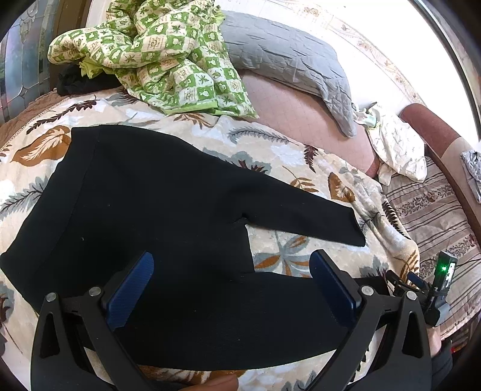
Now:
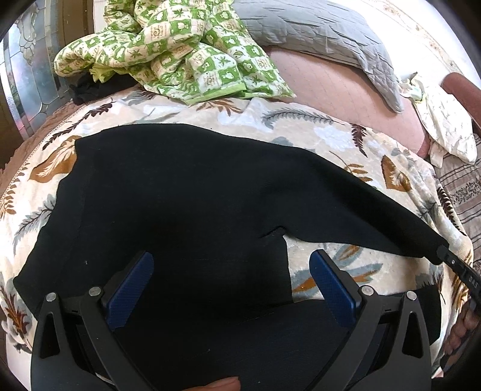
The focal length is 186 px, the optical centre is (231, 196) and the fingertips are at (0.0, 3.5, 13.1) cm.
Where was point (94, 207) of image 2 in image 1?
[91, 192]
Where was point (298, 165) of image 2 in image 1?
[257, 175]
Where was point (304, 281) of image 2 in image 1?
[262, 260]
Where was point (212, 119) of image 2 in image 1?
[187, 130]
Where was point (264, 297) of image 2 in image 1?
[233, 268]
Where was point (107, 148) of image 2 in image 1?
[106, 141]
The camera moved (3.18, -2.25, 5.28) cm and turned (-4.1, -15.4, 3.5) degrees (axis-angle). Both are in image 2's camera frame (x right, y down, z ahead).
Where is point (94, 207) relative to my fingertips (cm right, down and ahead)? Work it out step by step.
In image 1: (91, 192)
Lens distortion: noticeable, but triangulation still works here
Corrected for the turn = (91, 192) rotated by (4.1, 15.4, -3.5) degrees = (157, 186)
Parallax in x = 157 − 94 = 63 px
Pixels from centre = 157 − 231 = -74 px
Depth = (focal length × move right − pixels from centre × move ahead) ÷ parallax = (186 × 3.18 − (-74) × 5.28) ÷ 63 = (591.48 − (-390.72)) ÷ 63 = 982.2 ÷ 63 = 15.6 cm
Right of the camera ≈ -14.4 cm
Down from the camera ≈ 1.1 cm
From the fingertips = (right, down, depth) − fingertips = (-14.4, 1.1, 15.6) − (0.0, 3.5, 13.1) = (-14.4, -2.4, 2.5) cm
Would closing now pinch that exact spot? no
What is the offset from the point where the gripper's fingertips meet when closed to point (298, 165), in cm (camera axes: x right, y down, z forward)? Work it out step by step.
In image 1: (257, 175)
Lens distortion: too large to triangulate
Depth by eye ≈ 19.9 cm
Right of the camera ≈ 7.6 cm
Down from the camera ≈ -3.5 cm
From the fingertips = (right, down, depth) − fingertips = (7.6, -3.5, 19.9) − (0.0, 3.5, 13.1) = (7.6, -7.0, 6.8) cm
Would closing now pinch that exact spot? no
